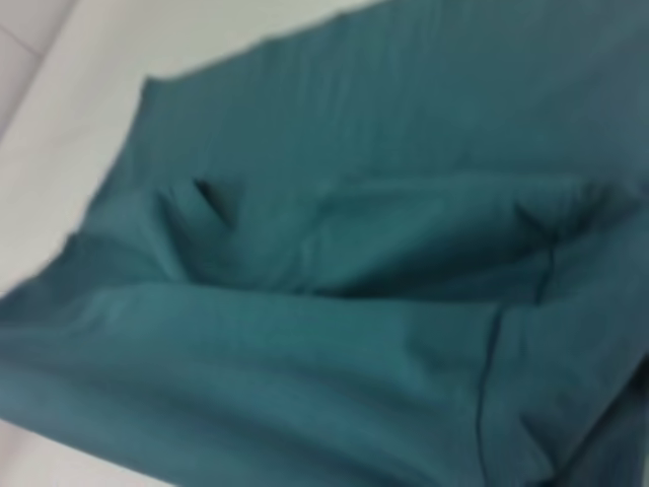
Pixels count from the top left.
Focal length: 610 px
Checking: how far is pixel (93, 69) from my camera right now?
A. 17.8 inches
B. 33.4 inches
B.
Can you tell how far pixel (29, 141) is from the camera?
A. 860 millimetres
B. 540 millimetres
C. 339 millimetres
A.
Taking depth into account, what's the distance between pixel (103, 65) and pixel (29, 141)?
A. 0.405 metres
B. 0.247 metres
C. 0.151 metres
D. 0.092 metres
C.
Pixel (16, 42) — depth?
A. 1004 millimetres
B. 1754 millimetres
A.
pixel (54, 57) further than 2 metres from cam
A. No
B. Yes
A.
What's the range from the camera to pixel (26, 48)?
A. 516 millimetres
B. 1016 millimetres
B.
